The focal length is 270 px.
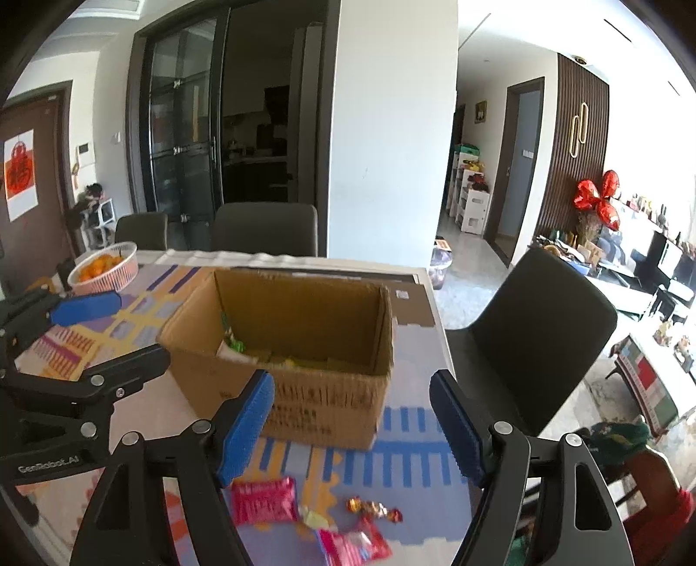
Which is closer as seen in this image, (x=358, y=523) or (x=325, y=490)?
(x=358, y=523)

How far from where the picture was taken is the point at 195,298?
288 mm

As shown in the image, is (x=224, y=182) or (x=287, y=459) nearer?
(x=287, y=459)

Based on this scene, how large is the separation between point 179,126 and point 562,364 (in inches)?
88.69

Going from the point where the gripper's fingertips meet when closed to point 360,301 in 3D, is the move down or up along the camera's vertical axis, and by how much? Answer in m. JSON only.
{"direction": "up", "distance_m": 0.034}

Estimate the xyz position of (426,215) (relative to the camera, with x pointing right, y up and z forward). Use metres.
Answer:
(0.398, 0.455, 1.359)

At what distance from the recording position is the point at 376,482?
25.7 cm

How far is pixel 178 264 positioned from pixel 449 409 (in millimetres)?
803

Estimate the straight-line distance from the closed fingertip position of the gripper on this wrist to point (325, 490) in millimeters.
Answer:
216

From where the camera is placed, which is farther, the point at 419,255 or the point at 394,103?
the point at 419,255

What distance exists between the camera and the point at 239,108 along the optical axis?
9.106 ft

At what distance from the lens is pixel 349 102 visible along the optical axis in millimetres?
1060

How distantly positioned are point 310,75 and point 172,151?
3.520ft

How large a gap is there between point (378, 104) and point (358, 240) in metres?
0.760

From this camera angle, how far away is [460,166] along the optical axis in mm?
3392

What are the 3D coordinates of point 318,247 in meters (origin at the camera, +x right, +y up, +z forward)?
(-0.193, 0.303, 1.518)

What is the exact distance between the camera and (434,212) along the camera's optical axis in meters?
1.343

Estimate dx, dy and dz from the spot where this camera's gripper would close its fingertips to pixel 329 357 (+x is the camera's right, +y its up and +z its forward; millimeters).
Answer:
(-36, -50, 268)

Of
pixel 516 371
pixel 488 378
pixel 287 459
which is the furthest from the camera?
pixel 488 378

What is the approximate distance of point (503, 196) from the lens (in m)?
2.894

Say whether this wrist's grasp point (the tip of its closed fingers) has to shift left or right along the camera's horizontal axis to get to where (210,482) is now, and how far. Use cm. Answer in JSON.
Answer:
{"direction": "left", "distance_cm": 3.7}

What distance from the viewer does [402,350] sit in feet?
1.460

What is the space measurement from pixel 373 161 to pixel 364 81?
0.440 m

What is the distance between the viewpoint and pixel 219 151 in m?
1.347

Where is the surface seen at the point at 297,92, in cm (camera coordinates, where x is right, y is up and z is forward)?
(-32.9, 124.6, 123.0)

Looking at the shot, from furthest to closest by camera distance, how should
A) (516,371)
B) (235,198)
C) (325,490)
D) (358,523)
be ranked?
1. (235,198)
2. (516,371)
3. (325,490)
4. (358,523)

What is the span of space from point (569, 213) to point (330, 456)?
271.7 cm
